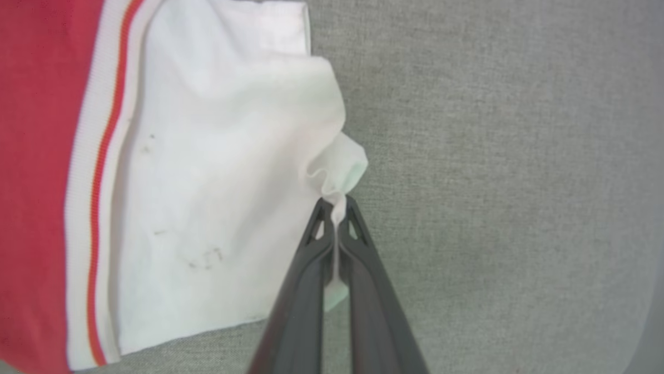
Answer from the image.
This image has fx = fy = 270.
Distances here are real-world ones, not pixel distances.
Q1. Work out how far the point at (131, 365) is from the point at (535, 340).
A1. About 213 mm, straight-line.

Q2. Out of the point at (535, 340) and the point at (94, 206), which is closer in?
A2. The point at (94, 206) is nearer.

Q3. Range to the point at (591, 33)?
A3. I'd estimate 140 mm.

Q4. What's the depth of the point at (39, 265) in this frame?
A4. The depth is 103 mm.

